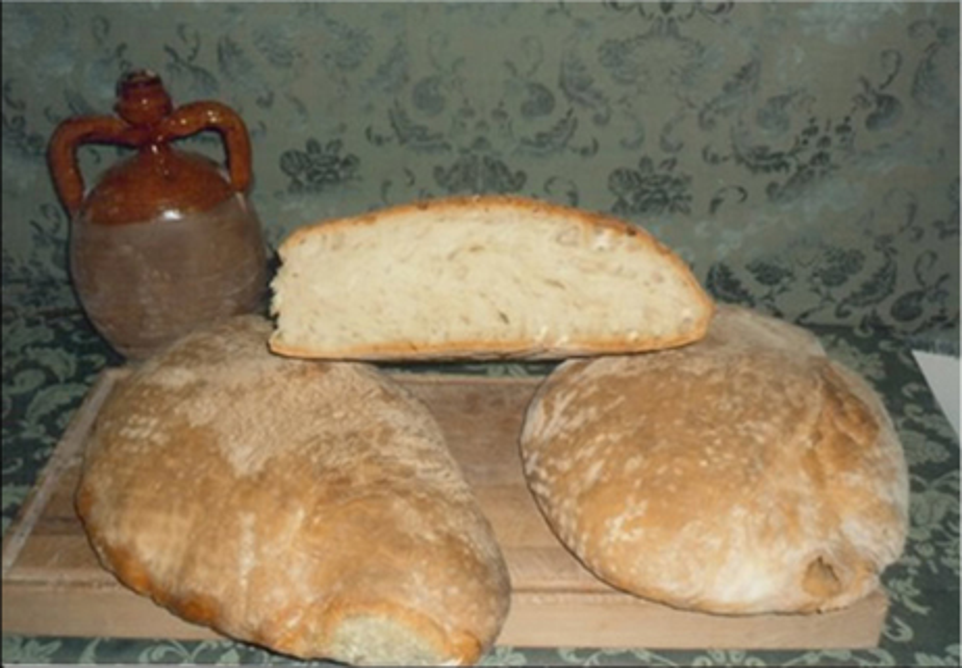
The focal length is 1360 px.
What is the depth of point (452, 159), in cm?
109.3
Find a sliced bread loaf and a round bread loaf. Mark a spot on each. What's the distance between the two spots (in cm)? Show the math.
Sliced bread loaf: at (479, 284), depth ≈ 81.6 cm
Round bread loaf: at (290, 504), depth ≈ 74.8 cm
Offset across the image ≈ 16.1 cm
Depth offset = 81.6 - 74.8 = 6.8 cm
Distance = √(offset across the image² + depth offset²) = √(16.1² + 6.8²) = 17.5 cm
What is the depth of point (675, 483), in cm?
75.9
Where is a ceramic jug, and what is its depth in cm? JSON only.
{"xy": [159, 219], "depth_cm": 94.0}
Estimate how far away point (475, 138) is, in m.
1.081
